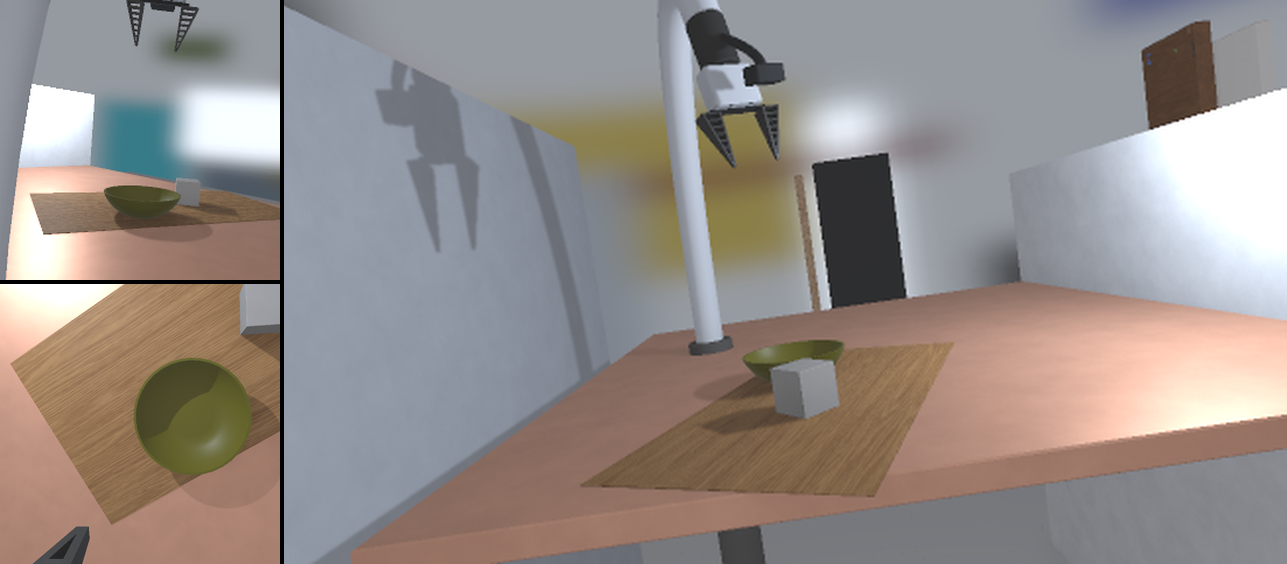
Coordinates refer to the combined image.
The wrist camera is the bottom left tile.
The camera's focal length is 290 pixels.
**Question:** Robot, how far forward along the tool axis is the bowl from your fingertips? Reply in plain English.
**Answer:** 30.3 cm along the approach axis.

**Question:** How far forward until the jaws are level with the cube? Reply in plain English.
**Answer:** About 27.4 cm.

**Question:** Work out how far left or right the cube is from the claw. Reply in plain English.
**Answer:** For the cube: 10.4 cm to the right.

